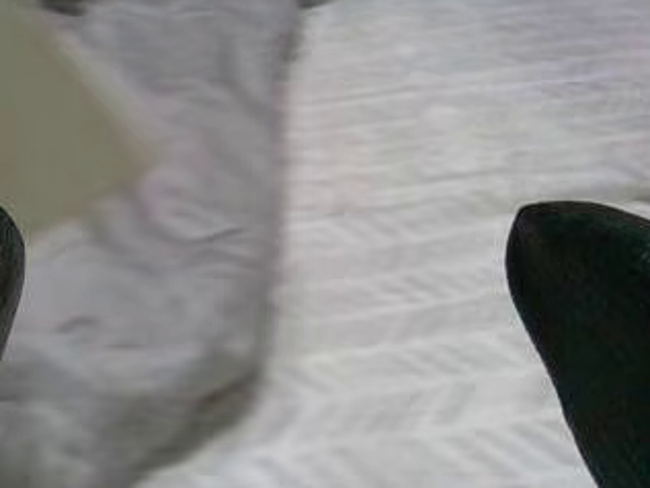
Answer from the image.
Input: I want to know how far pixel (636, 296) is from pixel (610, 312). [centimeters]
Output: 0.5 centimeters.
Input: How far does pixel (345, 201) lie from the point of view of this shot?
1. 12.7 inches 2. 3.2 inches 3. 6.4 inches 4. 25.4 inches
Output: 4.
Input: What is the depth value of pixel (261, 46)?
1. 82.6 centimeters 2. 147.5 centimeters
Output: 1.
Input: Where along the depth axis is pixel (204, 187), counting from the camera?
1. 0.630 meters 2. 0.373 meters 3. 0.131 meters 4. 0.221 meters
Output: 1.
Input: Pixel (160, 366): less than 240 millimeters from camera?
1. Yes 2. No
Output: 2.
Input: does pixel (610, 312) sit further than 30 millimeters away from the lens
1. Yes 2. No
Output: 1.
